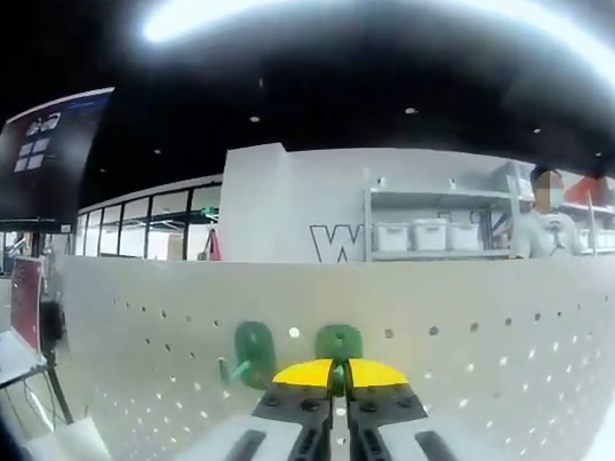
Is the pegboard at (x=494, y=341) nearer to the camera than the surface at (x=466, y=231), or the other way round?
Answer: The pegboard at (x=494, y=341).
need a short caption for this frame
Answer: A gripper with yellow tips reaches toward a green piece on a white perforated board in a workspace.
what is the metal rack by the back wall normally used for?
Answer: It's shelving, used for storing things like bins and boxes.
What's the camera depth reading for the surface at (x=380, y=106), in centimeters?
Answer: 215.7 centimeters.
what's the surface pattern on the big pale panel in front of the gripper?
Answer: It's dotted with rows of small round holes.
